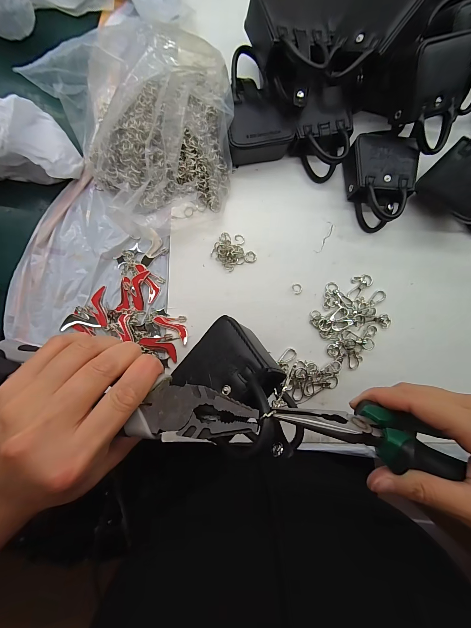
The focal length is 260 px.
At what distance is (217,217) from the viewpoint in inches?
12.11

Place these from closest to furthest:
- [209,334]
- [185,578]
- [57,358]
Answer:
[57,358]
[209,334]
[185,578]

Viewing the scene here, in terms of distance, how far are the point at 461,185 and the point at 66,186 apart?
43.1 centimetres

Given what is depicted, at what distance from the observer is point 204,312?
30.7 cm

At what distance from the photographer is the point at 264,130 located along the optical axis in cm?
28.6

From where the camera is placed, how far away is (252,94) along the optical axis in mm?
280

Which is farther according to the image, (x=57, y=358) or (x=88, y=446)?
(x=57, y=358)

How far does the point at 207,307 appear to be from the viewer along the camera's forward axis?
12.10 inches

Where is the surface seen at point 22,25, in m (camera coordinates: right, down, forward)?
(-0.239, -0.325, 0.291)

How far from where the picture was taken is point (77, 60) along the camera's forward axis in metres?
0.281

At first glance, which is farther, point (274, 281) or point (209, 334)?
point (274, 281)

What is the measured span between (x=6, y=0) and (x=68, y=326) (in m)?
0.326

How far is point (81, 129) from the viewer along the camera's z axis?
30.0 centimetres

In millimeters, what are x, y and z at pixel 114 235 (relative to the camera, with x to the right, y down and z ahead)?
(-139, -90, 299)

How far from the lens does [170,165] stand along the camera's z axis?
0.290 metres

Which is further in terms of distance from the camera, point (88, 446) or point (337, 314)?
point (337, 314)

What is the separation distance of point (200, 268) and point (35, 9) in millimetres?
346

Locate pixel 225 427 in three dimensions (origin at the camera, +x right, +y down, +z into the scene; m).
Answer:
(-0.006, 0.064, 0.146)

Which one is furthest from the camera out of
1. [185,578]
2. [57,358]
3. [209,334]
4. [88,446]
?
[185,578]

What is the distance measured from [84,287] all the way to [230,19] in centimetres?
37.8

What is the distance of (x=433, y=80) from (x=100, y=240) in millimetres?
381

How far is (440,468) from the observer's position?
0.152m

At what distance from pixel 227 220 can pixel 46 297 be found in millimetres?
225
